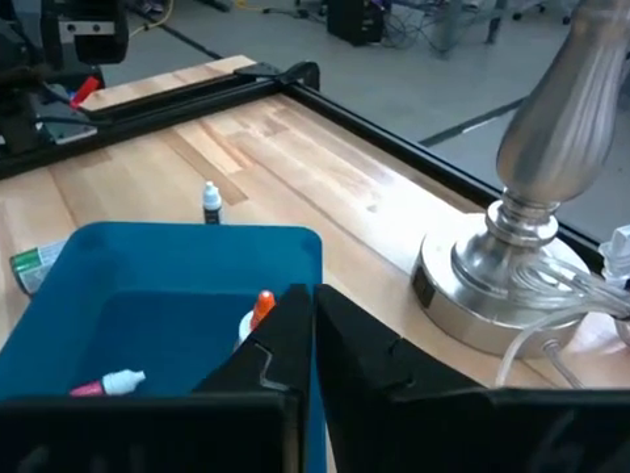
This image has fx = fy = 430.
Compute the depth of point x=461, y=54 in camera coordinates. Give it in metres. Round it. About 3.10 m
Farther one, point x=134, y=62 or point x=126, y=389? Point x=134, y=62
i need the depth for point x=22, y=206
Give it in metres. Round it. About 0.43 m
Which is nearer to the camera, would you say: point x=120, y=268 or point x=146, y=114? Point x=120, y=268
